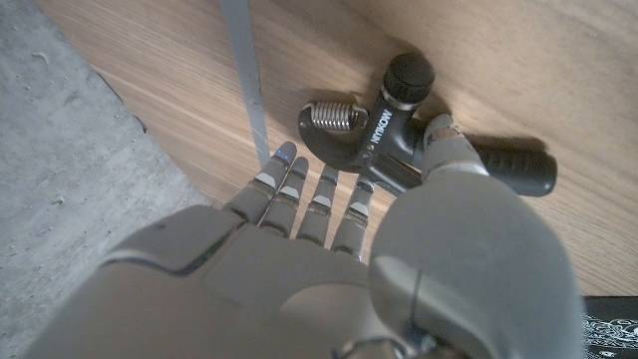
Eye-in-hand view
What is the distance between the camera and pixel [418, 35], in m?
0.093 meters
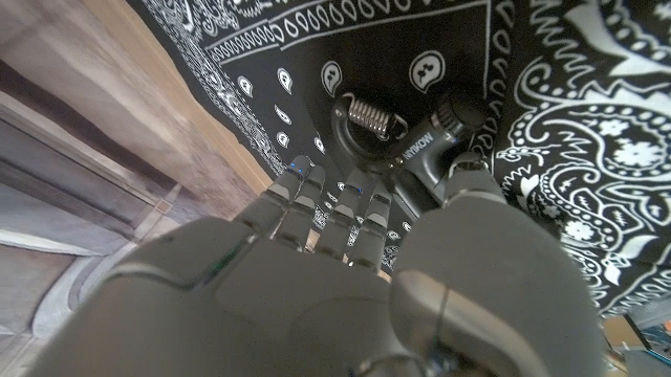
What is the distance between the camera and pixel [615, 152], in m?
0.078 meters
